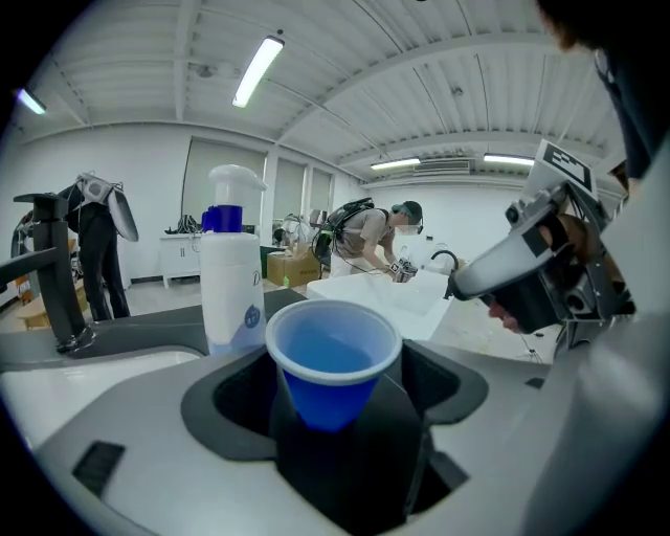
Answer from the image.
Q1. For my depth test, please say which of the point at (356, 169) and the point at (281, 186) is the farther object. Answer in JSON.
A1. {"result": "point at (356, 169)"}

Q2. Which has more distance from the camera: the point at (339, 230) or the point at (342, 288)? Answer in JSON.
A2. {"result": "point at (339, 230)"}

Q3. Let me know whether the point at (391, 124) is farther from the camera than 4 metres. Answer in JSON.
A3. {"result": false}

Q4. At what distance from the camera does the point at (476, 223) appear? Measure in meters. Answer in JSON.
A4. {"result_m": 2.90}

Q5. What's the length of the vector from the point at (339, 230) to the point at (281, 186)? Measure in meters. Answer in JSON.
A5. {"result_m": 2.75}

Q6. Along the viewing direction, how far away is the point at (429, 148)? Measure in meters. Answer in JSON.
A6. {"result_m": 2.28}

